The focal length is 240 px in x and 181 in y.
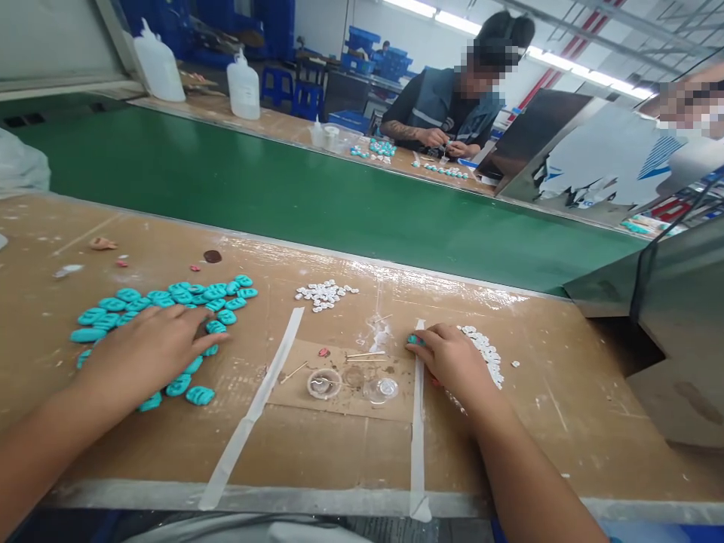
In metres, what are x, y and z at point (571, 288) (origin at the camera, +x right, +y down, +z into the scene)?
(0.504, 0.057, 0.571)

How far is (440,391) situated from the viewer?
0.316m

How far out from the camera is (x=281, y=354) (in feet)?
0.987

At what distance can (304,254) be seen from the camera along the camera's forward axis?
0.437m

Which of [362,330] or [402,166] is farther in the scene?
[402,166]

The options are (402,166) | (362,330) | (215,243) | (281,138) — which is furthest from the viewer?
(402,166)

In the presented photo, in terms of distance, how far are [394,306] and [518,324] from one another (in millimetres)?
252

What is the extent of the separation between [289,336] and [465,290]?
1.145 ft

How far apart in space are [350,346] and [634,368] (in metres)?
0.559

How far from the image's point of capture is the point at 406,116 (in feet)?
3.341

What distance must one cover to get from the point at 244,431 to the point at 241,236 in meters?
0.364

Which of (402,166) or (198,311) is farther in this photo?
(402,166)

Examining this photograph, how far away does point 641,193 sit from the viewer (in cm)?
90.1

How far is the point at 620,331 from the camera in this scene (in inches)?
20.46

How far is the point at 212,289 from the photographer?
0.318 metres

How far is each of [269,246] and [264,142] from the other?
2.345 ft

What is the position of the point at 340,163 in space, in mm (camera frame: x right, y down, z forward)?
(-74, -500, 841)

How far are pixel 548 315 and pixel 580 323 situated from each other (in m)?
0.082

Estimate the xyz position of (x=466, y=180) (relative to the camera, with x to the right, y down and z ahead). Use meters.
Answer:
(0.432, -0.498, 0.999)

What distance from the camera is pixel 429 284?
461mm

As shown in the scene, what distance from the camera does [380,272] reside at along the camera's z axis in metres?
0.454

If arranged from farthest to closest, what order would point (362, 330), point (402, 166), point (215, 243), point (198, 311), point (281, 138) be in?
point (402, 166)
point (281, 138)
point (215, 243)
point (362, 330)
point (198, 311)

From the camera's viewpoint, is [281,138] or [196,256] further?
[281,138]
